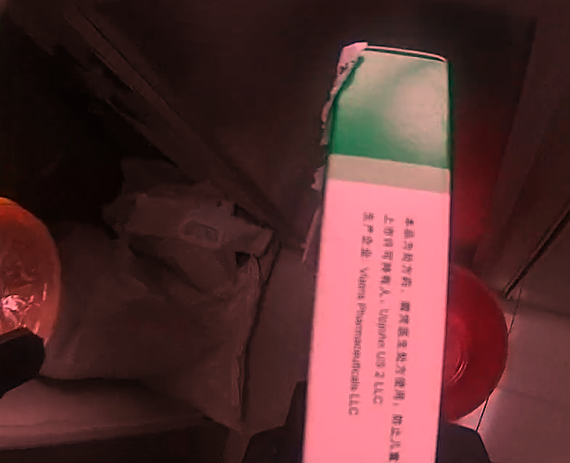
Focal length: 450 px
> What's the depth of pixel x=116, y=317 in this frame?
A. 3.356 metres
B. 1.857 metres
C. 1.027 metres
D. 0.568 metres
D. 0.568 metres
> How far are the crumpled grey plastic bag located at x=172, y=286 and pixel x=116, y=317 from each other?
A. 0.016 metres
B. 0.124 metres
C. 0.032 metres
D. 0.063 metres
B. 0.124 metres
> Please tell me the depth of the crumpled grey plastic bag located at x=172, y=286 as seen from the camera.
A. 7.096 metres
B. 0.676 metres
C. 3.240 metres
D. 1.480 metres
B. 0.676 metres
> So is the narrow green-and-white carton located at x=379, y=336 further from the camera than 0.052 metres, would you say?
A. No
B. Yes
B. Yes
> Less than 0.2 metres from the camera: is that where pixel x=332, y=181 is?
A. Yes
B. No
A. Yes
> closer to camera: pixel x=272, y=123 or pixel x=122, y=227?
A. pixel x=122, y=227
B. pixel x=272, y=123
B. pixel x=272, y=123
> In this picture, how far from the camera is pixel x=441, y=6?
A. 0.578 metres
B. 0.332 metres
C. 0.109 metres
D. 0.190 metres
D. 0.190 metres
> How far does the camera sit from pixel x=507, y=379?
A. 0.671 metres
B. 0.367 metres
A. 0.671 metres
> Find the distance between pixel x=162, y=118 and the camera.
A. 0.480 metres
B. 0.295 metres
A. 0.480 metres
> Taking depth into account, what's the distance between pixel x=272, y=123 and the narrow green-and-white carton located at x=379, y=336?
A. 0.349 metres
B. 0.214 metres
A. 0.349 metres
